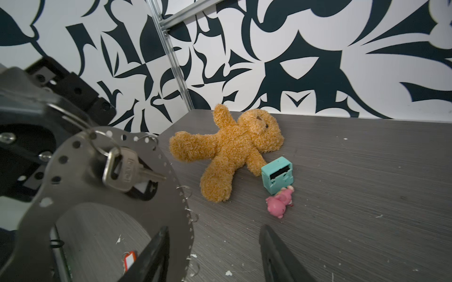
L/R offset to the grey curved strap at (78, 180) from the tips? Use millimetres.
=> Left 73 mm.
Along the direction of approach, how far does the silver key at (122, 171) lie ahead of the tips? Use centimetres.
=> 1.6 cm.
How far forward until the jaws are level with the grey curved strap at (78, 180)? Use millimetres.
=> 7 mm.
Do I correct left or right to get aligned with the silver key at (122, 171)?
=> Left.
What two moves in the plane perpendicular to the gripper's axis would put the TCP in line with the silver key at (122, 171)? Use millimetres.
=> Left 54 mm; up 31 mm.
